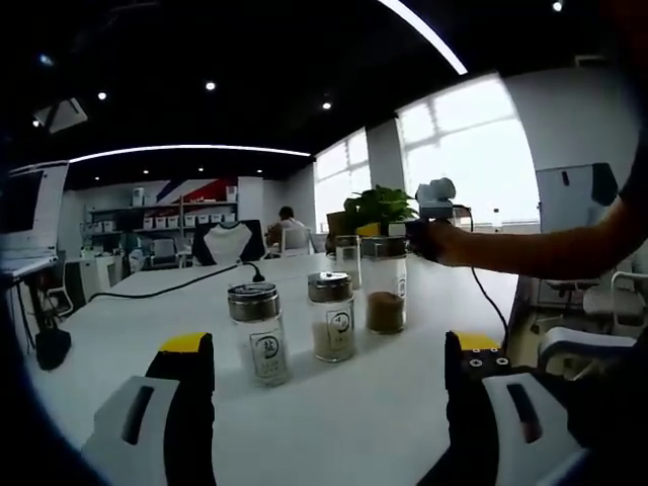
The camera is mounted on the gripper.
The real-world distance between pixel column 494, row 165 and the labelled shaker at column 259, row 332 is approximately 100.0 inches.
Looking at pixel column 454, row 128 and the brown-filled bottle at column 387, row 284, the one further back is pixel column 454, row 128.
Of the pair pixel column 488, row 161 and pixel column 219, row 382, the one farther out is pixel column 488, row 161.
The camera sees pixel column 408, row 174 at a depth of 105.0 inches.
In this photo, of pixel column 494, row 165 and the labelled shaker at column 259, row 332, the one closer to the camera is the labelled shaker at column 259, row 332.
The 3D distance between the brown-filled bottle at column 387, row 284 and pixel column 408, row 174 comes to 109.8 inches.
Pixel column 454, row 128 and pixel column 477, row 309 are 102.9 inches apart.
